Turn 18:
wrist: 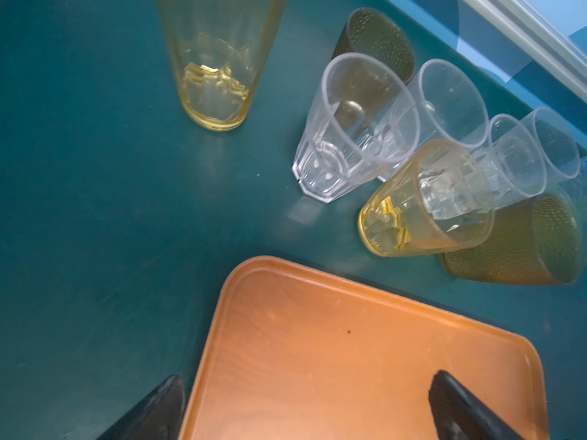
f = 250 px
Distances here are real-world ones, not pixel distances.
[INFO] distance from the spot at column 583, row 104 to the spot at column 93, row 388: 770 millimeters
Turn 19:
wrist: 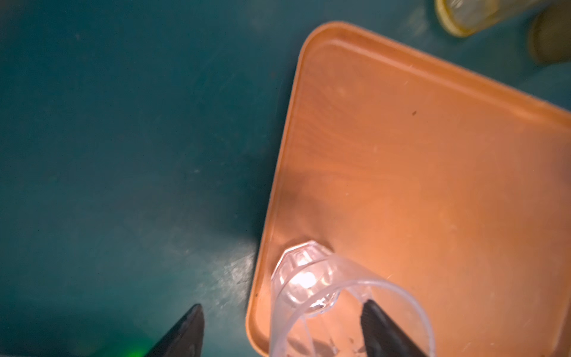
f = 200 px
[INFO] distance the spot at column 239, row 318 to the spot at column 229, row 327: 11 millimeters
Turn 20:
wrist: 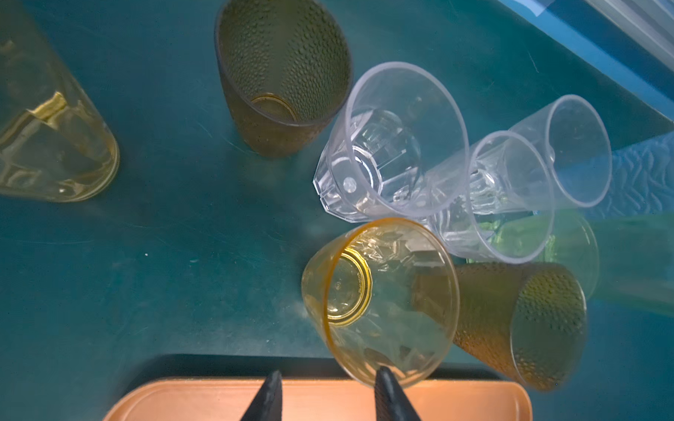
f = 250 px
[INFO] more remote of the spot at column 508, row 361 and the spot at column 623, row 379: the spot at column 623, row 379
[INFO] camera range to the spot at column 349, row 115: 133 millimeters
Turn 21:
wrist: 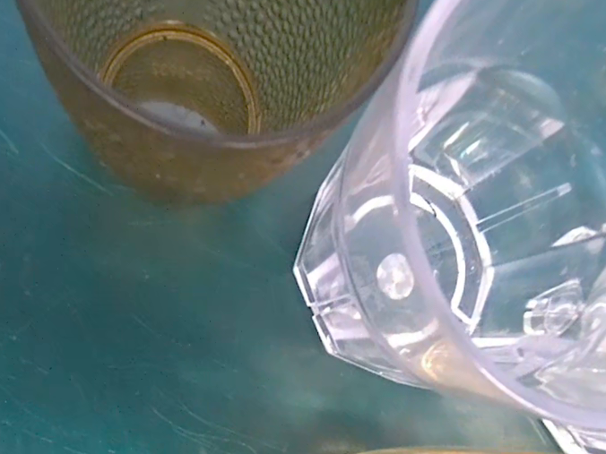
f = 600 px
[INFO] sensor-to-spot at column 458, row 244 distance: 196 millimeters
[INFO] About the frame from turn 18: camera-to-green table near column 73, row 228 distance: 176 millimeters
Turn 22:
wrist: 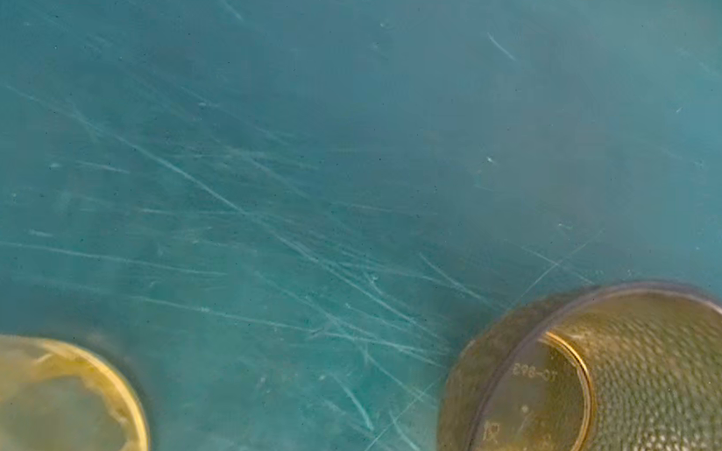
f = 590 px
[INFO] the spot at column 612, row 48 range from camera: 187 millimeters
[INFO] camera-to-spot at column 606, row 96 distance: 185 millimeters
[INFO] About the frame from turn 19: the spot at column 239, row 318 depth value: 172 millimeters
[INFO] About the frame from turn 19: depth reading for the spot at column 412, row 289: 196 millimeters
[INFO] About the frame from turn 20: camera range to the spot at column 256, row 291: 185 millimeters
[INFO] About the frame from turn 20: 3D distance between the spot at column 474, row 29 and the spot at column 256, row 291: 362 millimeters
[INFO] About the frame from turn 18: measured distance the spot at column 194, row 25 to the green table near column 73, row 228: 144 millimeters
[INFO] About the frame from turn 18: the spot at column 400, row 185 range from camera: 189 millimeters
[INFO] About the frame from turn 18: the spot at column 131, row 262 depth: 180 millimeters
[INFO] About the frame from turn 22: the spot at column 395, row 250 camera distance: 180 millimeters
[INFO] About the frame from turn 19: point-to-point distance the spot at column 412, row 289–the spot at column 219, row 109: 235 millimeters
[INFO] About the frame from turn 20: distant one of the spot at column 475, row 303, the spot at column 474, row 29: the spot at column 474, row 29
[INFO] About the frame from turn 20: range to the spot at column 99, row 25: 176 millimeters
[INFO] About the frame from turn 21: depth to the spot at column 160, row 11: 179 millimeters
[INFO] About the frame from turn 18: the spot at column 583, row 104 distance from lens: 439 millimeters
